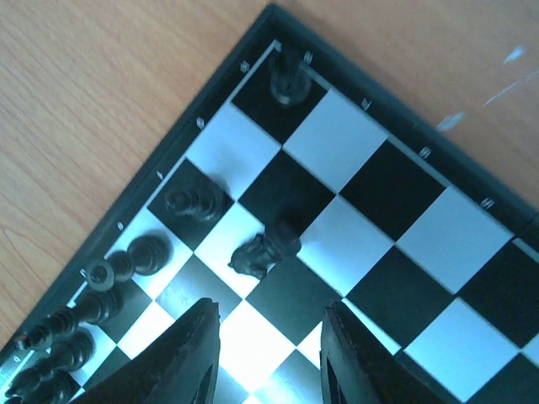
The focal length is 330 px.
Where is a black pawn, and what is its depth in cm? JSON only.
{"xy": [290, 80], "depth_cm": 13.9}
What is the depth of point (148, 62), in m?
0.171
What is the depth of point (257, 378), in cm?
15.0
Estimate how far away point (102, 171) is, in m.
0.178
